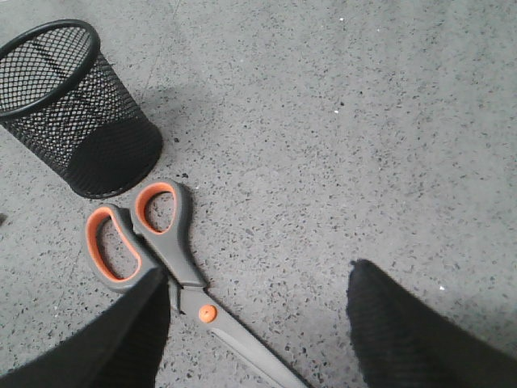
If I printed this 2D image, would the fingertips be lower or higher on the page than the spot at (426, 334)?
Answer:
Higher.
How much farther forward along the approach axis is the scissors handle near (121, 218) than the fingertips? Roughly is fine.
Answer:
152 mm.
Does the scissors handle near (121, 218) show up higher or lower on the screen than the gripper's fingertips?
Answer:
Higher.
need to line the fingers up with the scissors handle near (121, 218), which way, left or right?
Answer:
Left.
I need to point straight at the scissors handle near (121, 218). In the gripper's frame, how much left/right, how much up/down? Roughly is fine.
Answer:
Left 95 mm, then down 47 mm.
